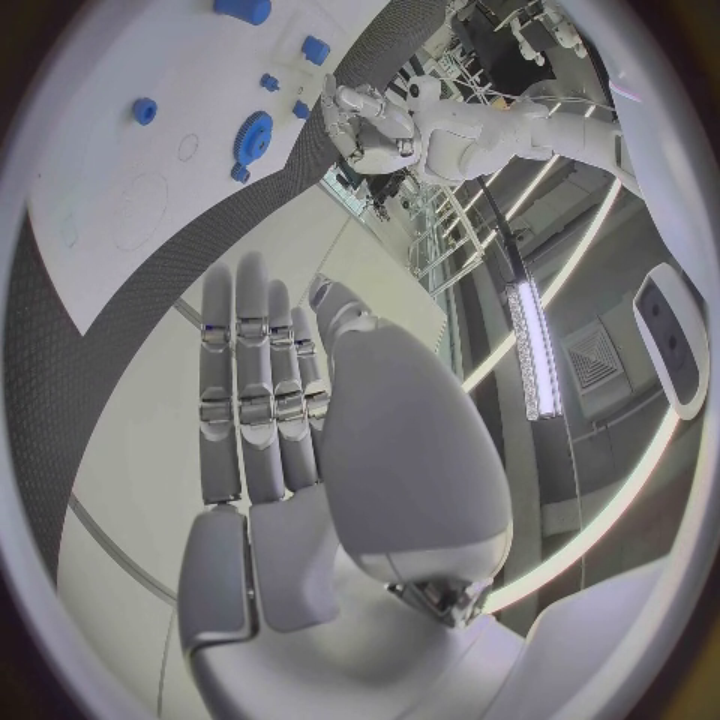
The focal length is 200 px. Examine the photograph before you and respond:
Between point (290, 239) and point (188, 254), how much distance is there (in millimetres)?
1064

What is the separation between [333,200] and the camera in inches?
45.76

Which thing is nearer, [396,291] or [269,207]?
[269,207]

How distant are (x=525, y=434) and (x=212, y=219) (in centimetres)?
271.0

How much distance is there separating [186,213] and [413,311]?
1481 millimetres

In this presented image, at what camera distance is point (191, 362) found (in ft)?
2.493

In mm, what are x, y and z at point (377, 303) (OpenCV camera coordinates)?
(167, -319, 1408)

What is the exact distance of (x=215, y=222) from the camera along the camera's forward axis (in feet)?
0.810

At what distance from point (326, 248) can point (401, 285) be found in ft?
1.904

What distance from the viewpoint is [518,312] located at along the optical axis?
1.749ft

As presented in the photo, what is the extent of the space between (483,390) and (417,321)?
5.132ft

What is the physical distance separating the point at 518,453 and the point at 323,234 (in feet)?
8.340

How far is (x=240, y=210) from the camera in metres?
0.304

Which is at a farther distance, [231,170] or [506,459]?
[506,459]

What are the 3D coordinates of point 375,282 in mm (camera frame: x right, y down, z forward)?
(156, -437, 1386)

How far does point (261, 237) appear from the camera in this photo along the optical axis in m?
1.069

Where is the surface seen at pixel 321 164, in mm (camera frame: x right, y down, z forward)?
(-103, -506, 534)

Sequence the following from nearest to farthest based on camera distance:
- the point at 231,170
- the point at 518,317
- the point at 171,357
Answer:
1. the point at 231,170
2. the point at 518,317
3. the point at 171,357

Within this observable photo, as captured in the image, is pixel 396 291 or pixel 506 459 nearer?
pixel 396 291

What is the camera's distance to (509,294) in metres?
0.557

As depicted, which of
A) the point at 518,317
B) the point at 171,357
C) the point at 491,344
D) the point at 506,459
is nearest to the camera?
the point at 518,317

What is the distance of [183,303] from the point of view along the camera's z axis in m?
0.742

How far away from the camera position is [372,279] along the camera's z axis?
4.518ft
